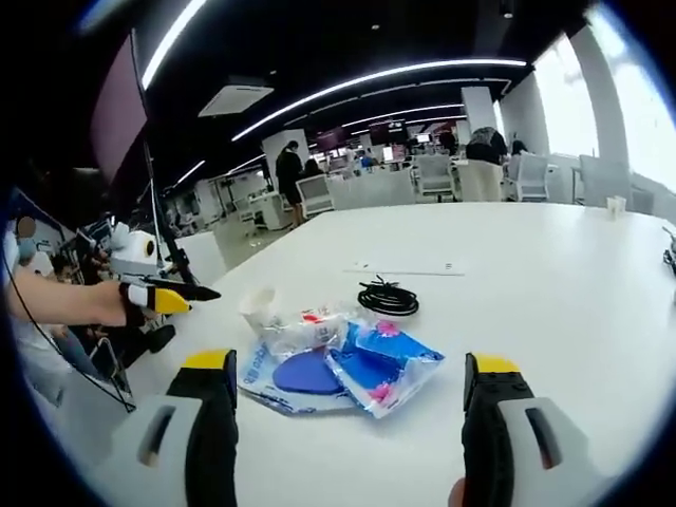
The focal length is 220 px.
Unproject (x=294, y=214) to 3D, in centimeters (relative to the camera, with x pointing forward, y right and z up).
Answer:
(360.3, -90.1, 70.0)

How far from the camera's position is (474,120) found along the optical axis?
153.77 inches

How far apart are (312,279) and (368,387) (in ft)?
1.20

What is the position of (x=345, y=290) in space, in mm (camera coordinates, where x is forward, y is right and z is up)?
(471, -5, -73)

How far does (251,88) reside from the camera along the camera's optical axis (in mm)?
2184

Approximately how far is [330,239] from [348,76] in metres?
3.93

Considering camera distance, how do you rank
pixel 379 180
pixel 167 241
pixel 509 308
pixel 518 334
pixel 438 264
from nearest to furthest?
pixel 518 334
pixel 509 308
pixel 438 264
pixel 167 241
pixel 379 180

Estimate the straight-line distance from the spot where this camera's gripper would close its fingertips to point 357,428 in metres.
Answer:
0.15

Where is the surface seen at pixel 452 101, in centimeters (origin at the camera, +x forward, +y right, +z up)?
(421.4, 266.7, 396.5)

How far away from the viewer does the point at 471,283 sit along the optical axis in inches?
15.19

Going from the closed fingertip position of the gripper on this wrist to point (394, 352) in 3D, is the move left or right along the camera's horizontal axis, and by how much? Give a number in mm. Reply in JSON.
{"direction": "right", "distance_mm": 40}

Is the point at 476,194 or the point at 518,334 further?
the point at 476,194

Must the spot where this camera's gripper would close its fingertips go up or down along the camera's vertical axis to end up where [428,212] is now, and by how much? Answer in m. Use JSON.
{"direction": "up", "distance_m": 0.233}

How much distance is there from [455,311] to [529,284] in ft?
0.57

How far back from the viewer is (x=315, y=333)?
12.03 inches

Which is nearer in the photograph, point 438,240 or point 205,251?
point 438,240

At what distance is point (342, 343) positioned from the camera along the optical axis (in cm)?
29.4

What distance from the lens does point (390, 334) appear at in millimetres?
292

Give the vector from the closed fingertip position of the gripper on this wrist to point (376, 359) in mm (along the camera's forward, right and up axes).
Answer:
(114, 22, -66)

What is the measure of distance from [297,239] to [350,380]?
0.73 metres

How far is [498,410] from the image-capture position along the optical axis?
0.05 metres

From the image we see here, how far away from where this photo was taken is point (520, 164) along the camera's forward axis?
1.85m

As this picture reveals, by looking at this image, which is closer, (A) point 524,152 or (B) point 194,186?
(A) point 524,152

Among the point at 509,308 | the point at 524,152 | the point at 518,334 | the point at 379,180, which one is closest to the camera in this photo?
the point at 518,334

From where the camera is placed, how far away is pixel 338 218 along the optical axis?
3.508 feet

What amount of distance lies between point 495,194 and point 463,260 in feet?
7.33

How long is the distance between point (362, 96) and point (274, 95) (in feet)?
7.15
